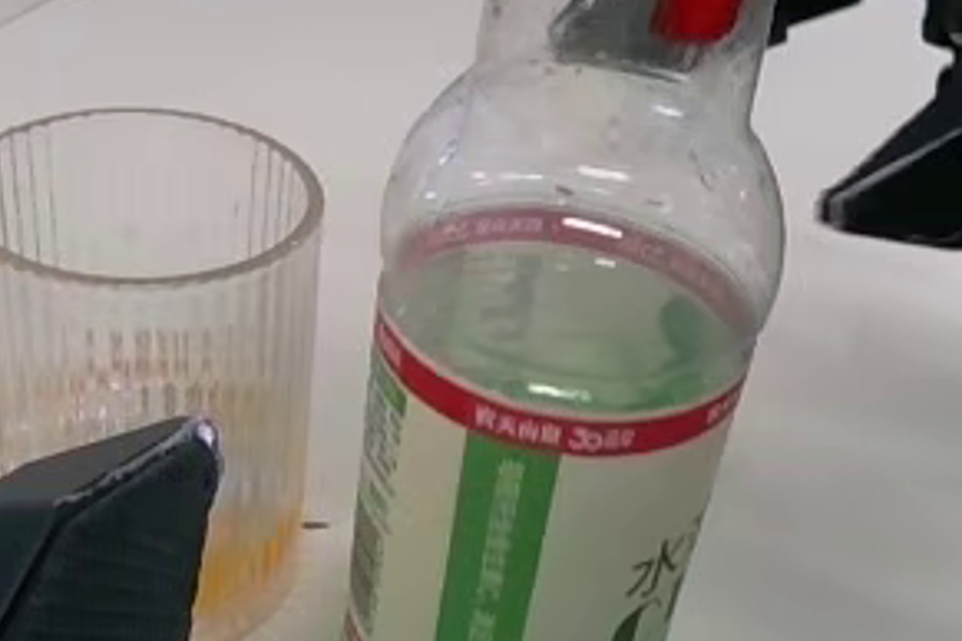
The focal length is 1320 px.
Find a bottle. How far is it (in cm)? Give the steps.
Pixel: (583, 216)
Edges: (384, 234), (779, 274)
Size in the image = √((779 − 384)² + (274 − 234)²) = 397 px
True size ≈ 5.8 cm
Distance = focal length × true size / size in the image = 1320 × 5.8 / 397 = 19.3 cm
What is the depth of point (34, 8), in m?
0.519
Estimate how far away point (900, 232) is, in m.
0.184
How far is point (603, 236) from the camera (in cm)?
18.3
